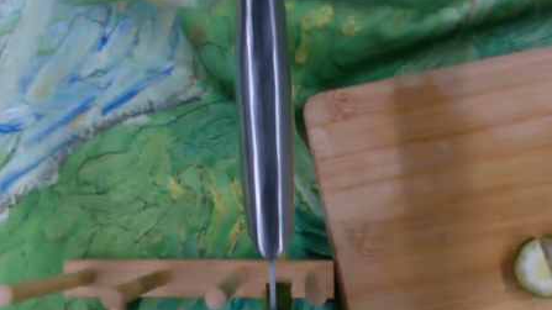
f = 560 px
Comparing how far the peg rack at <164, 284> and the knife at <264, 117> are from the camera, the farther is the peg rack.
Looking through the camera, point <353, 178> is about 32.1 centimeters away.
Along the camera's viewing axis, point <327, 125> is 32.5 centimeters out.
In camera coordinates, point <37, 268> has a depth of 33.5 centimeters.
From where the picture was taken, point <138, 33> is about 34.3 centimeters away.
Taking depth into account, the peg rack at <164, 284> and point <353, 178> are 12.5 centimeters apart.
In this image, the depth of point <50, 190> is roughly 34.1 centimeters.
